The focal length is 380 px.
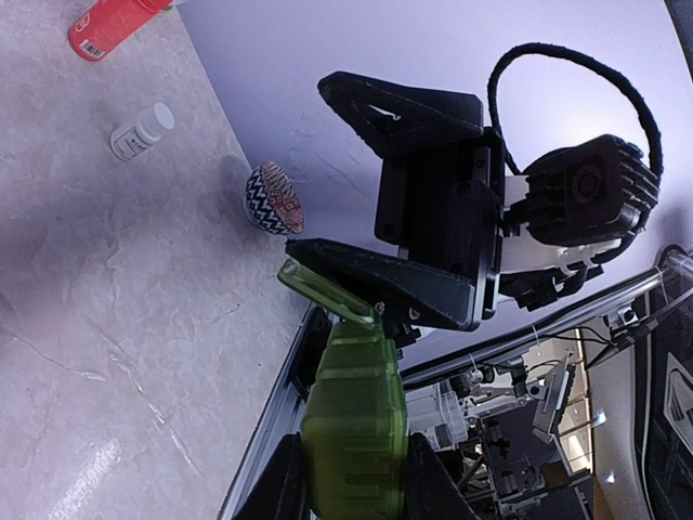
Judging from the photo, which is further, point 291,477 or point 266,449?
point 266,449

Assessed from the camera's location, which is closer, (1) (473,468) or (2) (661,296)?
(2) (661,296)

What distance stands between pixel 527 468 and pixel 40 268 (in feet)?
13.275

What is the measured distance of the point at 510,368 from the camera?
0.756m

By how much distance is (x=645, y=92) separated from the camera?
0.545 meters

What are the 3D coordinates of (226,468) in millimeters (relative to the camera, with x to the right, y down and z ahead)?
(-105, 180, 287)

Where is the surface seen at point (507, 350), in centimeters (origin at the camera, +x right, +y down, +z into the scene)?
(33.3, 18.8, 74.1)

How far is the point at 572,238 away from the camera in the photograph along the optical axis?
129mm

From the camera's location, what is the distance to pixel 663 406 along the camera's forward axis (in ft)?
9.669

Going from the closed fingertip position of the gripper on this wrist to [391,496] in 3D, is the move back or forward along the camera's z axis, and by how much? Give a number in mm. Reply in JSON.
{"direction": "back", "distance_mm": 20}

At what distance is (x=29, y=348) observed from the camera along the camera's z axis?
6.56 inches

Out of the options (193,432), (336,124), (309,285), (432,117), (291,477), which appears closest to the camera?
(291,477)

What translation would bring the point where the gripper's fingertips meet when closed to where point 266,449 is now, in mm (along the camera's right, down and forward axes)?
(-84, 141, 257)

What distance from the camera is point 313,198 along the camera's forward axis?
0.703 meters

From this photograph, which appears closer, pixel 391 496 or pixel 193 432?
pixel 391 496

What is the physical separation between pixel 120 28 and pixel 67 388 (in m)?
0.311

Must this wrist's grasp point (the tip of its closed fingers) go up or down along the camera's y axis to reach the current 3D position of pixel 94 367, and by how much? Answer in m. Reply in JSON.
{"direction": "down", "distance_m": 0.021}

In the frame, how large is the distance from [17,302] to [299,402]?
1.163ft

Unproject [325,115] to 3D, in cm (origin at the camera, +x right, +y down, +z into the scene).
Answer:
(-4.0, -25.8, 64.9)

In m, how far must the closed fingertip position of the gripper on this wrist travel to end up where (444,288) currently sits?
0.085

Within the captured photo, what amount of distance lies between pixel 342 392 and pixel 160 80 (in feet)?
1.581

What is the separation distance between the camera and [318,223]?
2.357 ft

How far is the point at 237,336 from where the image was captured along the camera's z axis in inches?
15.49

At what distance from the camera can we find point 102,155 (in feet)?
0.930

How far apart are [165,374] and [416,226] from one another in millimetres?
223

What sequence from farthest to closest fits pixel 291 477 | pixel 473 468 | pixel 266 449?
pixel 473 468 > pixel 266 449 > pixel 291 477

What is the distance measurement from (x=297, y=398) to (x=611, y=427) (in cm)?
576.2
